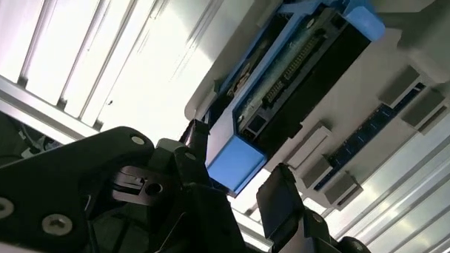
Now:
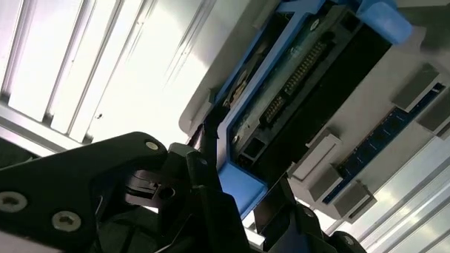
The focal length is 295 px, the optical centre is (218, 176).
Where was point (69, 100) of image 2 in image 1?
[82, 87]
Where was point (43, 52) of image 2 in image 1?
[61, 41]
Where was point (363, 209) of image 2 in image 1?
[351, 197]
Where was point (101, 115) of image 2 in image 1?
[111, 102]
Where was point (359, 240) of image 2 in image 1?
[347, 228]
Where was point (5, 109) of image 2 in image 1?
[23, 92]
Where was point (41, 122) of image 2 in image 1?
[55, 106]
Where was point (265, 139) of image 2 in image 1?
[266, 116]
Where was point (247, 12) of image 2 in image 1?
[251, 12]
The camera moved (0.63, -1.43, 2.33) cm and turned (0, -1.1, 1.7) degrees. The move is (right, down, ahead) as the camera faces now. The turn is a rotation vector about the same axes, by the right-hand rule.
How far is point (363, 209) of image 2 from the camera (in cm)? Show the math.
Same point in image 1: (351, 197)
Lens distortion: small
Without the rotation = (351, 197) rotated by (0, 1.1, -1.7) degrees = (358, 193)
Parallax in y = 193 - 209 = -16 px
Pixels from centre = 193 - 176 = 17 px
Depth = (focal length · move down - pixels from centre · move ahead) / parallax = (295 · (-1.43) - 17 · 2.33) / (-16) = (-421.85 - 39.61) / (-16) = -461.46 / (-16) = 28.8 cm
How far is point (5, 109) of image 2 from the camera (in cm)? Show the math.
Same point in image 1: (23, 92)
Lens distortion: small
Without the rotation = (23, 92) rotated by (0, 1.1, -1.7) degrees = (29, 99)
Parallax in x = 29 - 5 = 24 px
Pixels from centre = 29 - 218 = -189 px
Depth = (focal length · move right - pixels from centre · move ahead) / parallax = (295 · 0.63 - (-189) · 2.33) / 24 = (185.85 - (-440.37)) / 24 = 626.22 / 24 = 26.1 cm
